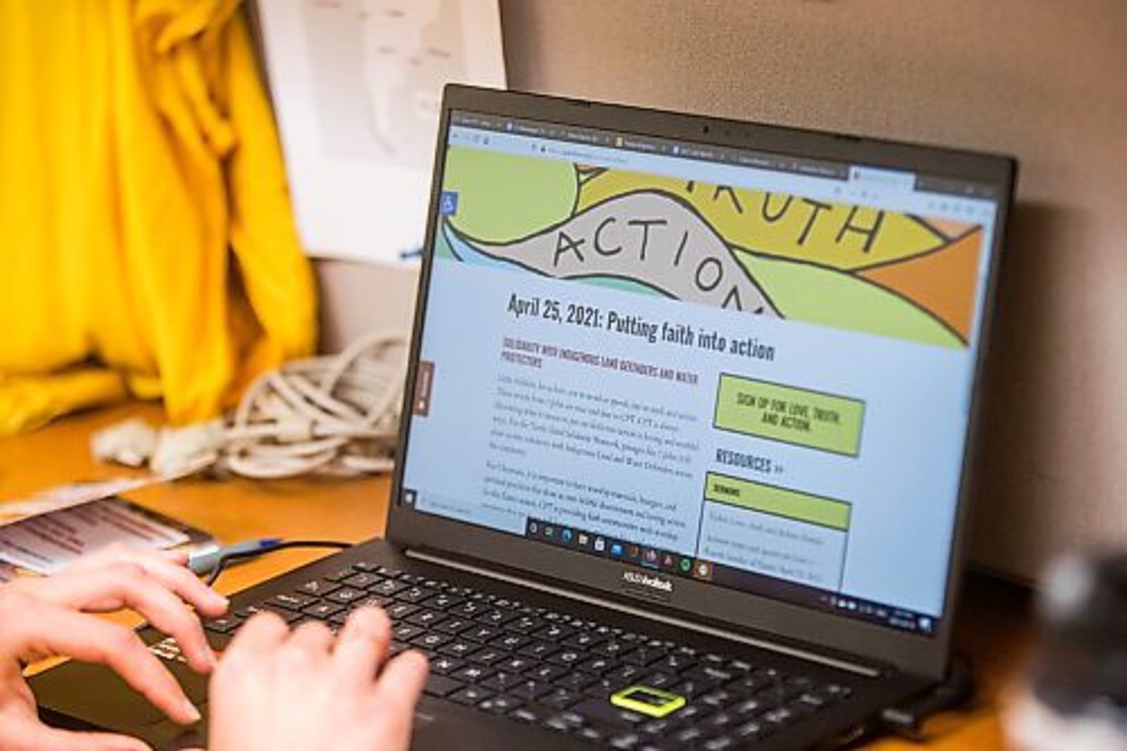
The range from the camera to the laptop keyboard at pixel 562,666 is 129.0 centimetres.
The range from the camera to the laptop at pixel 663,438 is 134.8 centimetres.
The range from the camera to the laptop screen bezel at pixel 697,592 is 133.3 centimetres.
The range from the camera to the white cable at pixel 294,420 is 154.9 centimetres.
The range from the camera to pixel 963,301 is 127.0 centimetres.
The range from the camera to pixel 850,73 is 137.4 centimetres.
